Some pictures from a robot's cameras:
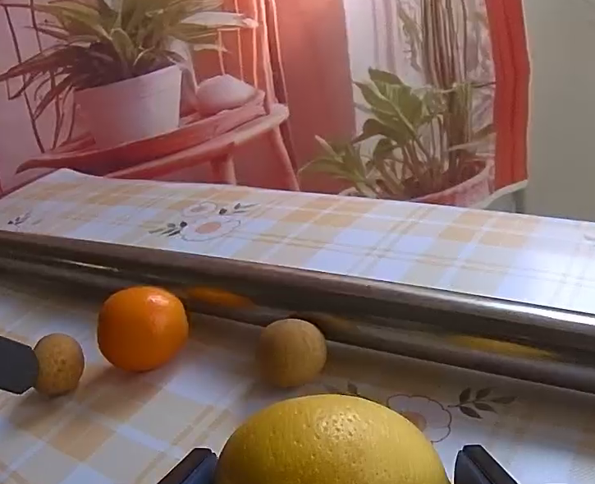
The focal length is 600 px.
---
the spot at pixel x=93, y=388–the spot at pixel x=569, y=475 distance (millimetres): 194
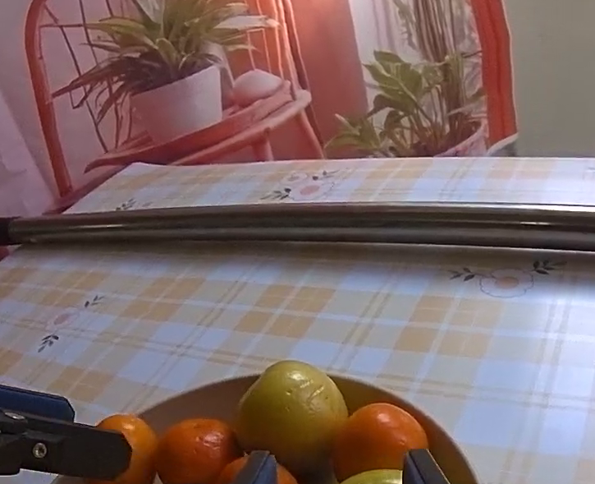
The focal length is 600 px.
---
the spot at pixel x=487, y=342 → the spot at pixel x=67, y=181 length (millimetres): 676
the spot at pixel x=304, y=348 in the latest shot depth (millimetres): 331
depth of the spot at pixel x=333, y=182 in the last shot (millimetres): 523
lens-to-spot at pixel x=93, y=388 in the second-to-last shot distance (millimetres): 252
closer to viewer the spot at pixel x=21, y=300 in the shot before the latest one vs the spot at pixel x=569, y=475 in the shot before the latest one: spot at pixel x=569, y=475 in the shot before the latest one
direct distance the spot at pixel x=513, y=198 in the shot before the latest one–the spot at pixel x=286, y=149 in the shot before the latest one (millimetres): 504
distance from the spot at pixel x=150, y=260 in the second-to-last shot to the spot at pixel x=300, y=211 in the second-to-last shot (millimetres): 128
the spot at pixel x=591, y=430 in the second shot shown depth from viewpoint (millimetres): 226
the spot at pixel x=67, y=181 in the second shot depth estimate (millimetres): 811
